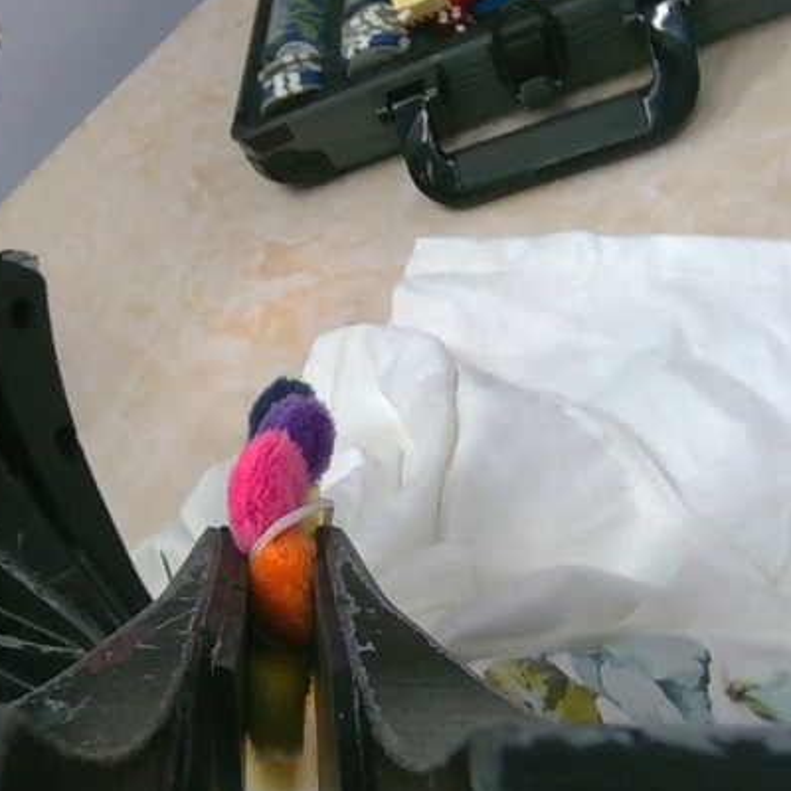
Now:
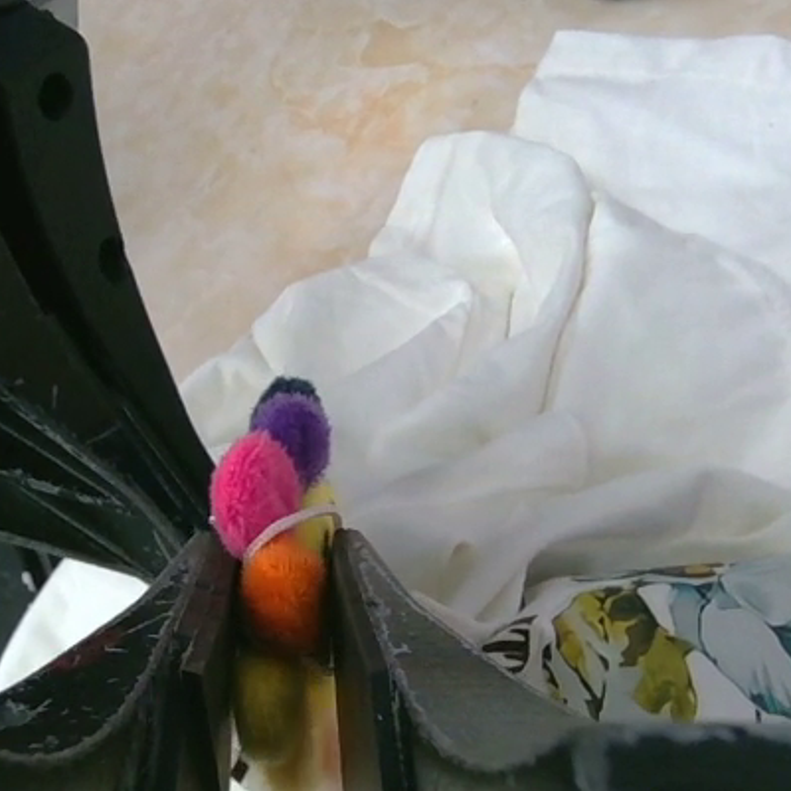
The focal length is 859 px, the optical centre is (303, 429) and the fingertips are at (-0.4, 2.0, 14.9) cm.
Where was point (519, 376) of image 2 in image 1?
[413, 519]
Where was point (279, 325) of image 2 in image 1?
[203, 504]
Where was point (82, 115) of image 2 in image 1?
[40, 329]
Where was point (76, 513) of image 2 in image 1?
[34, 672]
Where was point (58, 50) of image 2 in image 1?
[23, 280]
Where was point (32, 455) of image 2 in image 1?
out of view
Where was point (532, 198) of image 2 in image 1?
[409, 374]
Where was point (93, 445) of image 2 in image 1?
[53, 584]
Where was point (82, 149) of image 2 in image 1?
[41, 353]
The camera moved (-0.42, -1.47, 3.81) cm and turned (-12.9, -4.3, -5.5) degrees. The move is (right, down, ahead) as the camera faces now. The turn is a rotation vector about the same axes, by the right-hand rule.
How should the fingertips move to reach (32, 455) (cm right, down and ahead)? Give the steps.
Same point in image 1: out of view, so can't triangulate
Depth by eye ≈ 18.0 cm
Right of the camera = (x - centre x) · depth / focal length = (32 - 303) · 18.0 / 859 = -5.7 cm
Down from the camera = (y - centre y) · depth / focal length = (455 - 429) · 18.0 / 859 = 0.5 cm
Offset = (right, down, depth) - fingertips = (-5.7, 0.5, 18.0) - (-0.4, 2.0, 14.9) = (-5.3, -1.5, 3.1) cm
Is that point where the fingertips would close? no
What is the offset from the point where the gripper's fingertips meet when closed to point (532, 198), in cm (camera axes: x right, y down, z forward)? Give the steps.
Same point in image 1: (409, 374)
Lens distortion: small
Without the rotation = (409, 374) rotated by (12.9, 4.3, 5.5) degrees = (496, 186)
Shift in x = 496 - 532 = -36 px
Pixels from centre = 496 - 303 = 193 px
Depth = (focal length · move right - pixels from centre · move ahead) / shift = (859 · (-0.42) - 193 · 3.81) / (-36) = (-360.78 - 735.33) / (-36) = -1096.11 / (-36) = 30.4 cm
Right of the camera = (x - centre x) · depth / focal length = (532 - 303) · 30.4 / 859 = 8.1 cm
Down from the camera = (y - centre y) · depth / focal length = (198 - 429) · 30.4 / 859 = -8.2 cm
Offset = (right, down, depth) - fingertips = (8.1, -8.2, 30.4) - (-0.4, 2.0, 14.9) = (8.5, -10.2, 15.5) cm
Is that point where the fingertips would close? no
